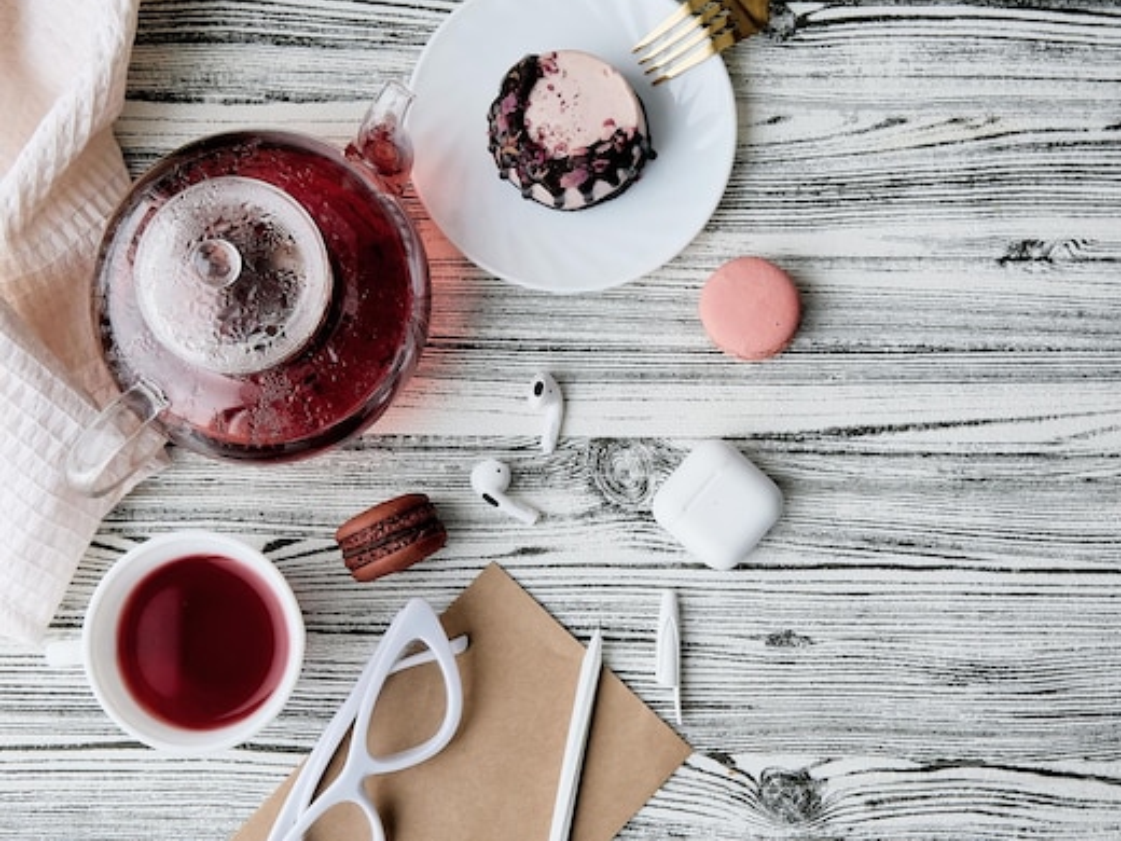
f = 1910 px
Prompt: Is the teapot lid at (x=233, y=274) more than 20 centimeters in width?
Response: No.

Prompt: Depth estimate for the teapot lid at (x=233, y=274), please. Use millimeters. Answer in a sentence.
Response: The teapot lid at (x=233, y=274) sits 803 millimeters from the camera.

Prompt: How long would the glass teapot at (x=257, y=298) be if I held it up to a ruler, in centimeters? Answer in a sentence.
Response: The longest measurement of the glass teapot at (x=257, y=298) is around 22.7 centimeters.

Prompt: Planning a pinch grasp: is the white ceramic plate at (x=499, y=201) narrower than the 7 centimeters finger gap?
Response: No.

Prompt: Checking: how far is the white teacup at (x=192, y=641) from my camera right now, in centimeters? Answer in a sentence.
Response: From the lens, the white teacup at (x=192, y=641) is about 91.1 centimeters away.

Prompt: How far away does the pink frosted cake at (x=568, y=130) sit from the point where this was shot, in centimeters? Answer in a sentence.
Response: The range from the camera to the pink frosted cake at (x=568, y=130) is 89.1 centimeters.

